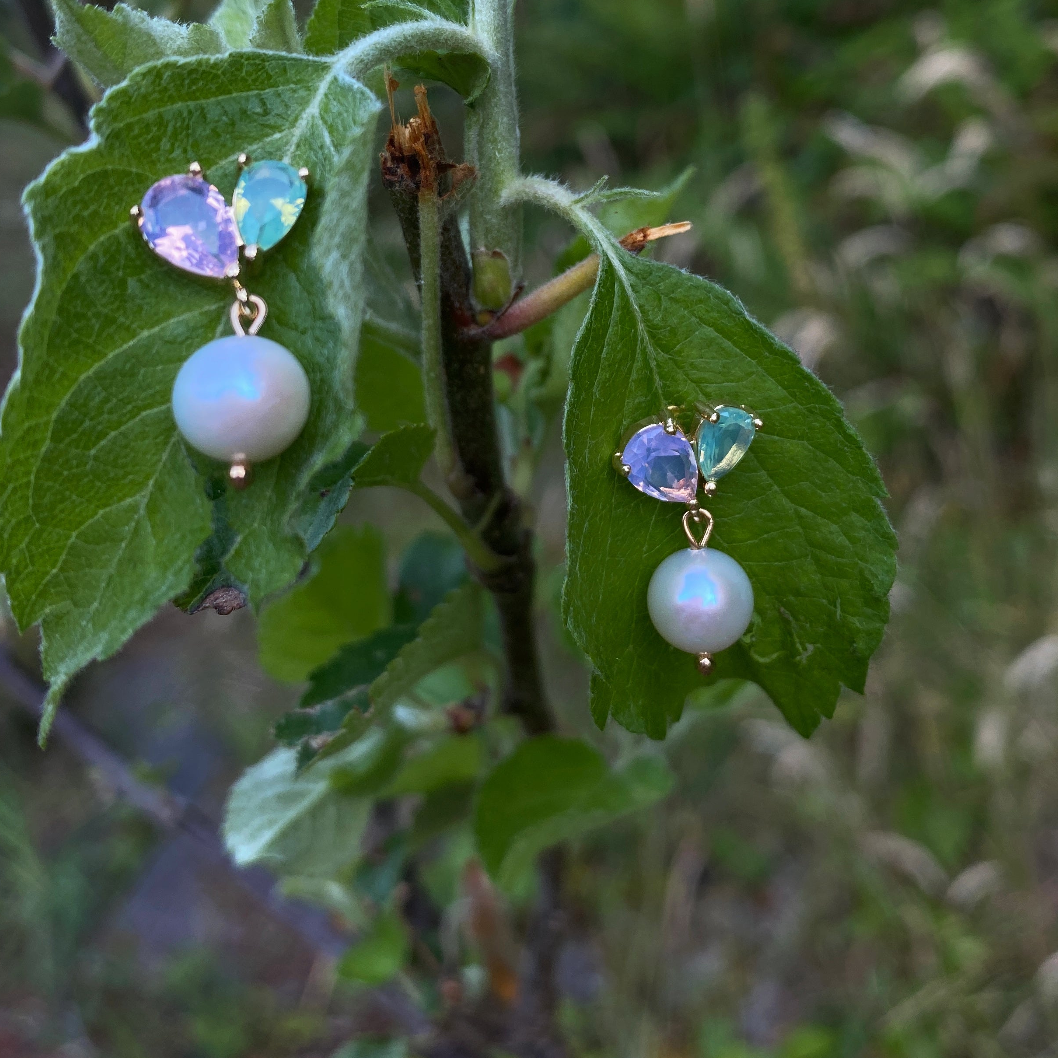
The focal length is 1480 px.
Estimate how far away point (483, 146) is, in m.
0.141
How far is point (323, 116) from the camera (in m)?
0.121
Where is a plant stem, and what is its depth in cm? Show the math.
Pixel: (471, 406)
Endpoints: (418, 88), (540, 733)
Span in the image = √((540 − 418)² + (733 − 88)²) = 656 px
Real span ≈ 6.7 cm
Distance from the camera = focal length × real span / span in the image = 1480 × 6.7 / 656 = 15.1 cm
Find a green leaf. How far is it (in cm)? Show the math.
Pixel: (134, 331)
Endpoints: (55, 696), (261, 51)
Span in the image = √((261 − 55)² + (696 − 51)²) = 677 px
Real span ≈ 5.5 cm
Distance from the camera = focal length × real span / span in the image = 1480 × 5.5 / 677 = 12.0 cm
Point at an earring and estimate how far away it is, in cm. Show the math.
Pixel: (242, 367)
Endpoints: (196, 162), (246, 480)
Span in the image = √((246 − 196)² + (480 − 162)²) = 322 px
Real span ≈ 2.6 cm
Distance from the camera = focal length × real span / span in the image = 1480 × 2.6 / 322 = 12.0 cm
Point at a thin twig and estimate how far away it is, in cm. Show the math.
Pixel: (563, 287)
Endpoints: (466, 336), (690, 222)
Span in the image = √((690 − 466)² + (336 − 222)²) = 251 px
Real span ≈ 2.4 cm
Distance from the camera = focal length × real span / span in the image = 1480 × 2.4 / 251 = 14.2 cm
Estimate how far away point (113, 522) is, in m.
0.121
